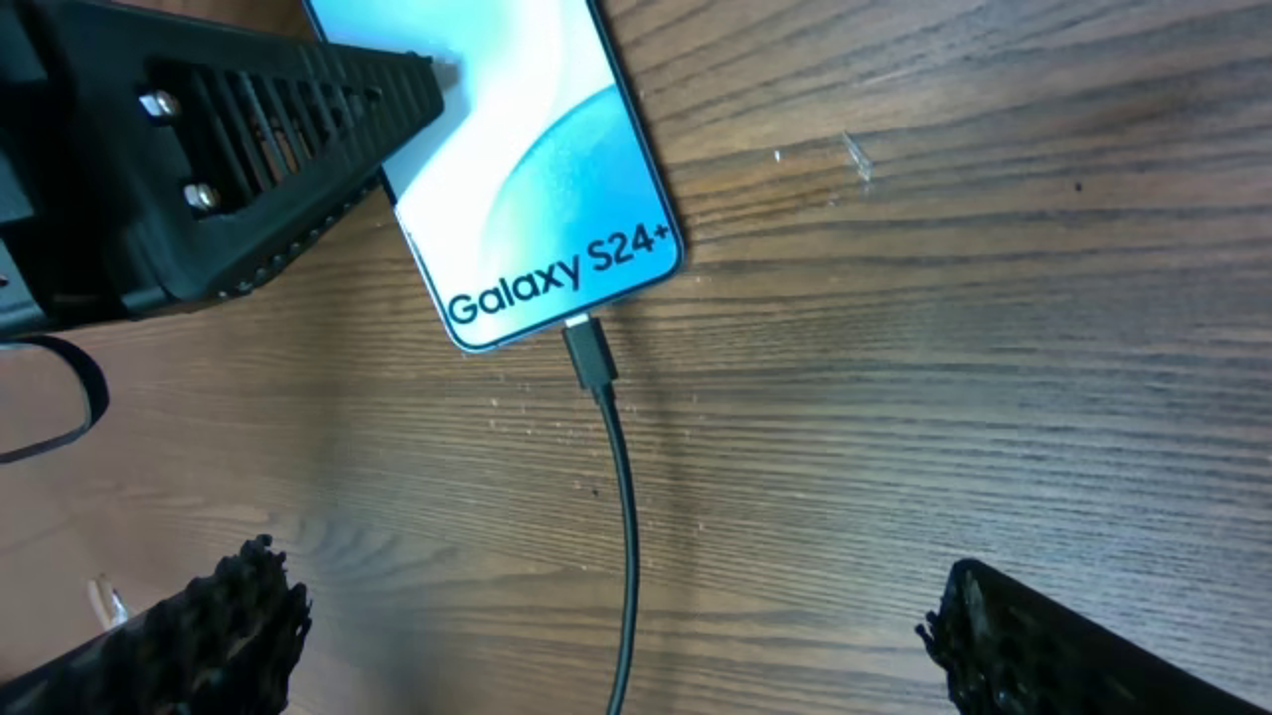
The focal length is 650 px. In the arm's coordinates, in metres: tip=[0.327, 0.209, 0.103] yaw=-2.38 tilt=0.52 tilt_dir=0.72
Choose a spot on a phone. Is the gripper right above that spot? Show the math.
Phone: pixel (531, 205)
Where the gripper would land: (827, 340)
Gap right in the picture ≈ -0.091 m
Gap up in the picture ≈ 0.033 m
Picture right, in the arm's axes = (cos(yaw), sin(yaw)) = (cos(-2.38), sin(-2.38)) = (-0.724, -0.690)
Picture up, in the arm's axes = (-sin(yaw), cos(yaw)) = (0.690, -0.724)
Move = gap right × picture right + gap up × picture up = -0.091 × (-0.724, -0.690) + 0.033 × (0.690, -0.724) = (0.089, 0.039) m
Goal = tip + move = (0.327, 0.209) + (0.089, 0.039) = (0.416, 0.248) m
Length of the move = √(0.089² + 0.039²) = 0.097 m
Lined up (within 0.02 m)? 0.097 ≥ 0.02, so no
